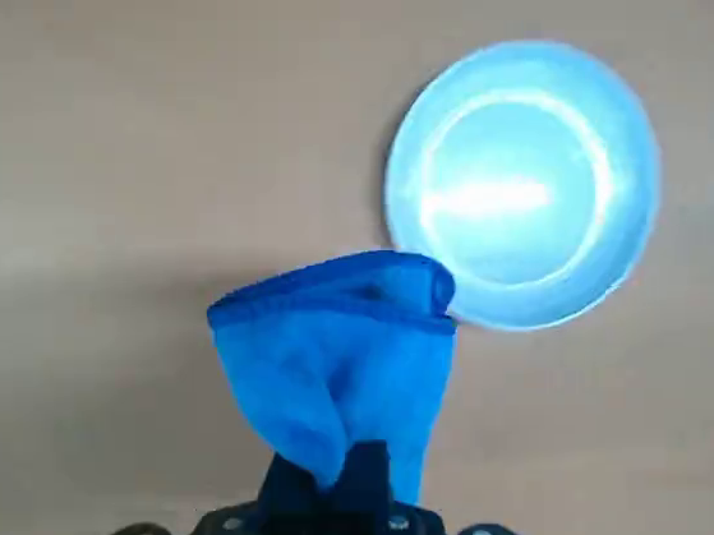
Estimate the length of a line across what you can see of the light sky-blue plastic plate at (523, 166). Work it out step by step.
True size ≈ 19.7 cm
Edge pixels: (437, 77), (615, 288)
Size in the image = √((615 - 437)² + (288 - 77)²) = 276 px
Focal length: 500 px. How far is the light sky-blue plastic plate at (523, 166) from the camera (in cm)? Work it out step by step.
Distance from the camera = focal length × true size / size in the image = 500 × 19.7 / 276 = 35.7 cm
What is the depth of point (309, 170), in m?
0.349
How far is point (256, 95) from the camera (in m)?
0.338
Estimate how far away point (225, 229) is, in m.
0.348
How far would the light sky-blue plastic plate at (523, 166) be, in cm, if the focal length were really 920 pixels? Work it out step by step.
Distance from the camera = focal length × true size / size in the image = 920 × 19.7 / 276 = 65.7 cm
